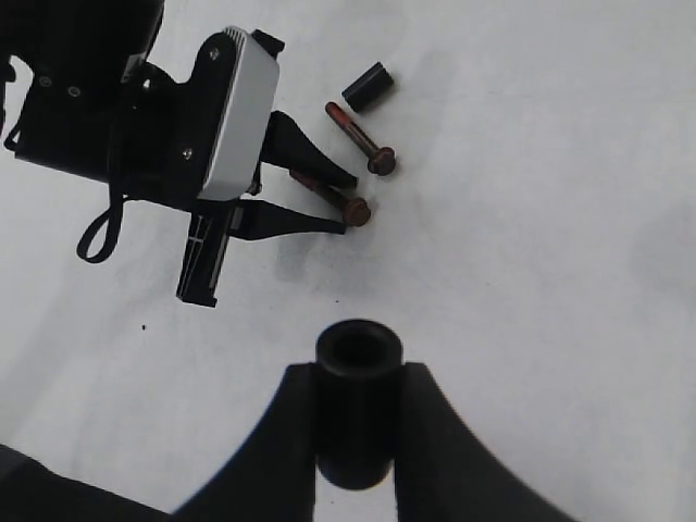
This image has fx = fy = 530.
The actual distance between point x=574, y=88 and the loose black sleeve @ x=368, y=85 is close to 5.0 inches.
A straight line from point x=607, y=392 to point x=252, y=308 would be 8.9 inches long.
The z-distance from the camera to point x=78, y=259 is 18.1 inches.
Looking at point x=287, y=63 and the loose black sleeve @ x=368, y=85, the camera sits closer to the loose black sleeve @ x=368, y=85.
Between point x=138, y=482 and point x=505, y=195, the distance is 12.6 inches.
